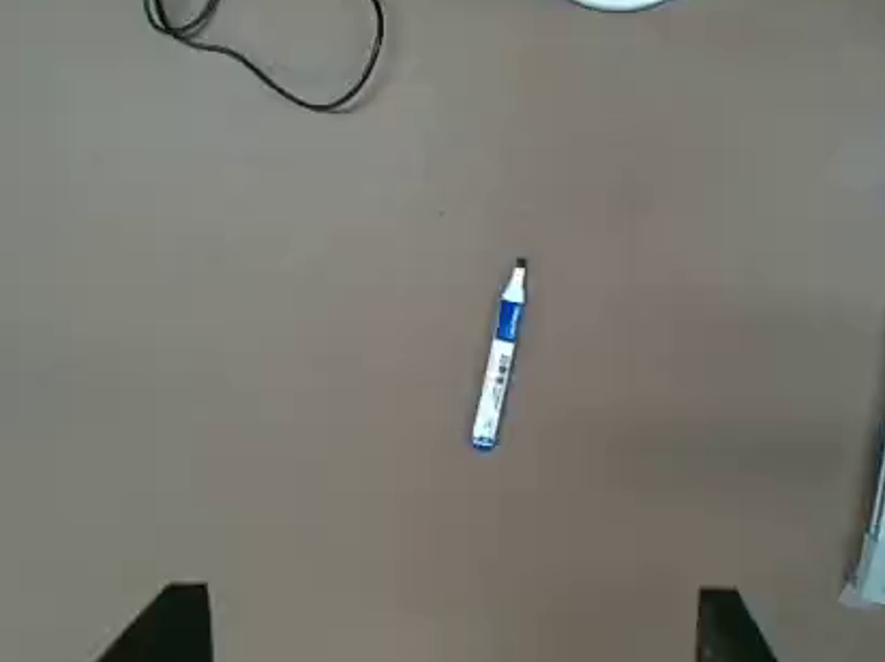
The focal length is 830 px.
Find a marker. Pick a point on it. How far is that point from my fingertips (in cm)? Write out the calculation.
Where the fingertips would meet: at (458, 600), depth: about 15.6 cm
Marker: at (511, 303), depth: about 57.2 cm
Ahead = object depth - fingertip depth = 57.2 - 15.6 = 41.6 cm
Right of the fingertips: about 1.4 cm
Down from the fingertips: about -7.0 cm
Straight-line distance = sqrt(ahead^2 + right^2 + down^2) = sqrt(41.6^2 + 1.4^2 + (-7.0)^2) = 42.2 cm
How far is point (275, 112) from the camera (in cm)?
57.2
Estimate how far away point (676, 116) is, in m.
0.563
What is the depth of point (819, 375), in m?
0.581
